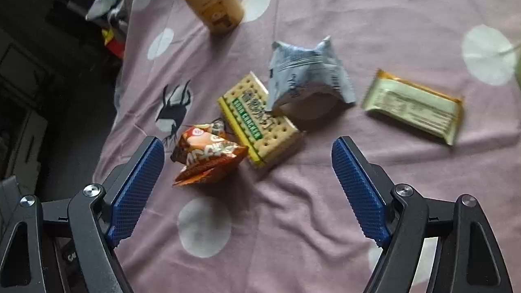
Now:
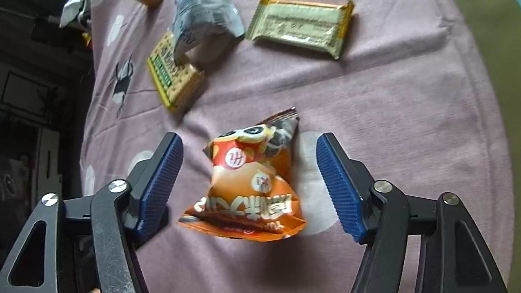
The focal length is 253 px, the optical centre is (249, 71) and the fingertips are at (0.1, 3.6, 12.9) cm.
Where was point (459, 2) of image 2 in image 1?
out of view
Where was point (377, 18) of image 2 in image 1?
[477, 114]
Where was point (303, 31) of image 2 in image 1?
[422, 115]
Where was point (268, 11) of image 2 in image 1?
[388, 86]
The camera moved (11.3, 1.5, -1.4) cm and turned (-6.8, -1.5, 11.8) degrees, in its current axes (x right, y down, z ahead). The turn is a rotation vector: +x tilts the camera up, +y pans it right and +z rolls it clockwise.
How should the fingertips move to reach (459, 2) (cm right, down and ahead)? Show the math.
In image 1: out of view, so can't triangulate
Estimated depth ≈ 11.5 cm
Right of the camera ≈ 13.4 cm
Down from the camera ≈ -4.4 cm
Offset = (right, down, depth) − fingertips = (13.4, -4.4, 11.5) − (0.1, 3.6, 12.9) = (13.3, -8.0, -1.4) cm
Between the fingers? no
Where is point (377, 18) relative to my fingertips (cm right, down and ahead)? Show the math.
In image 1: (477, 114)
Lens distortion: too large to triangulate
Estimated depth ≈ 15.8 cm
Right of the camera ≈ 9.0 cm
Down from the camera ≈ -3.7 cm
Offset = (right, down, depth) − fingertips = (9.0, -3.7, 15.8) − (0.1, 3.6, 12.9) = (8.9, -7.3, 2.9) cm
Between the fingers? no
